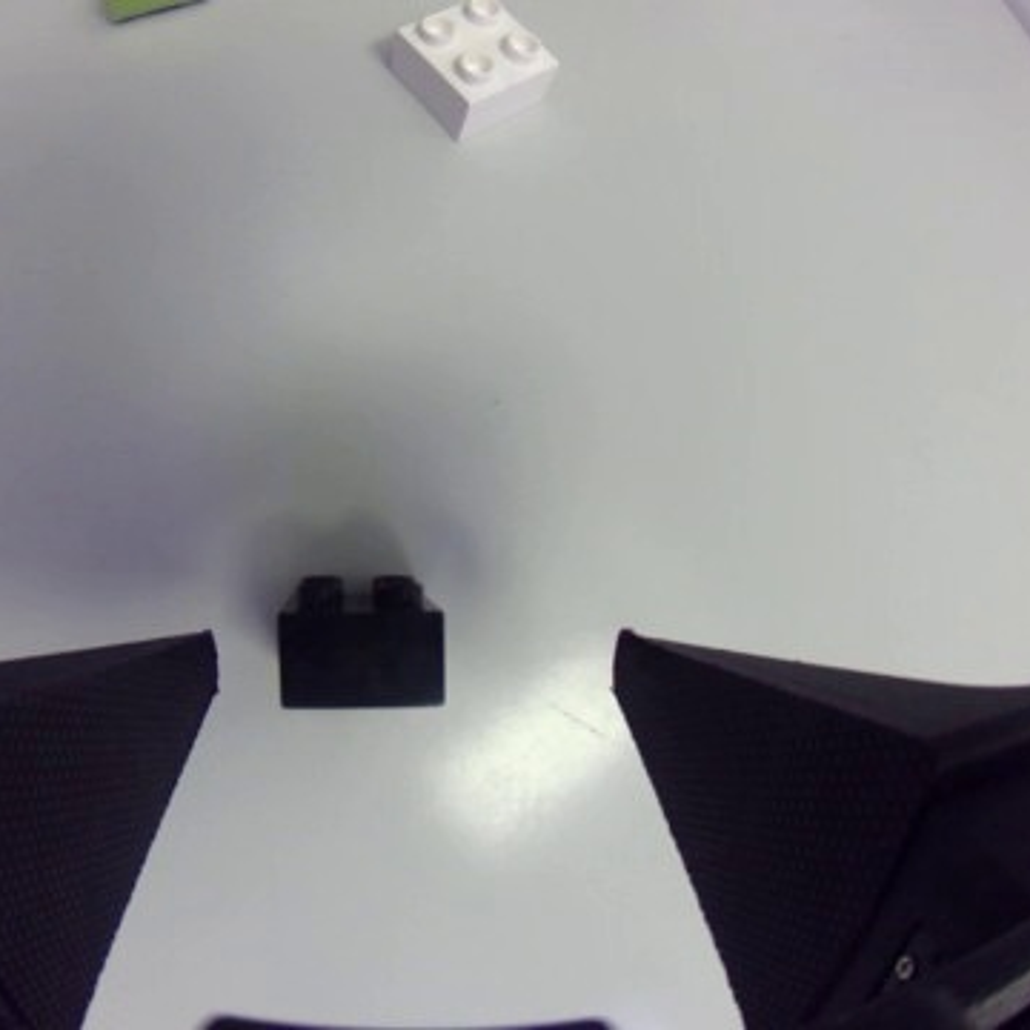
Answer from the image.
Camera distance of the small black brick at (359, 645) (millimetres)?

120 millimetres

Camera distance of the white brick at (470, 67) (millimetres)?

139 millimetres

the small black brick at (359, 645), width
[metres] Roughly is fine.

0.03 metres

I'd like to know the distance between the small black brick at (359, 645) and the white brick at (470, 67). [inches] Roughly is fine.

5 inches

